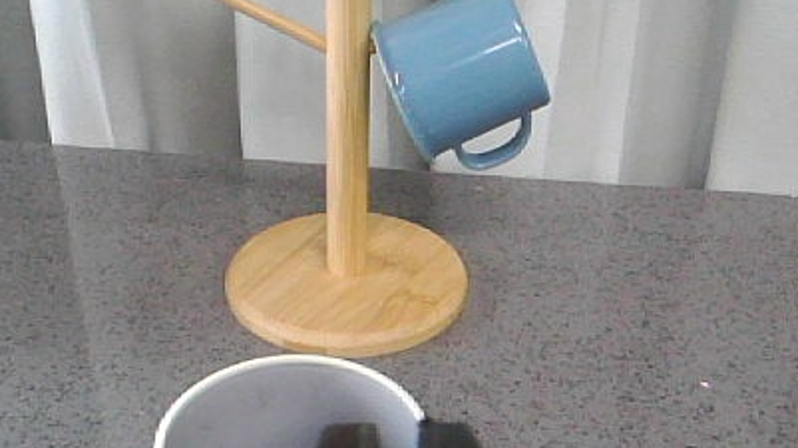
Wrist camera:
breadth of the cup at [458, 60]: 6.8cm
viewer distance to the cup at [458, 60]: 45.2cm
